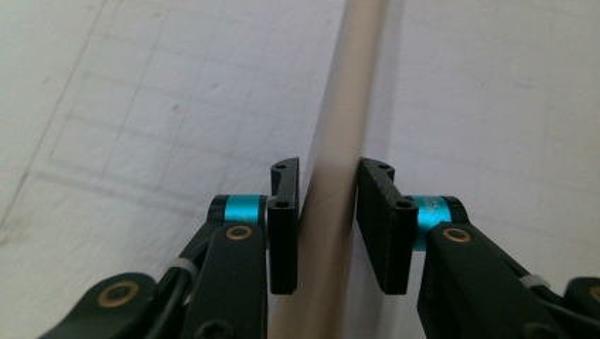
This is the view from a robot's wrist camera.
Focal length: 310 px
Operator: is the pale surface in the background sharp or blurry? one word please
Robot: blurry
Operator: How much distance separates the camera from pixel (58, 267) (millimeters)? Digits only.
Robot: 116
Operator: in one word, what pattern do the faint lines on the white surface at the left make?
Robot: grid
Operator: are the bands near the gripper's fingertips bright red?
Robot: no, they're blue
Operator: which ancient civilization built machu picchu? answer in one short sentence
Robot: machu picchu was built by the inca in the 15th century.
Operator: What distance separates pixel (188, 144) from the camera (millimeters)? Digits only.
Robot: 126
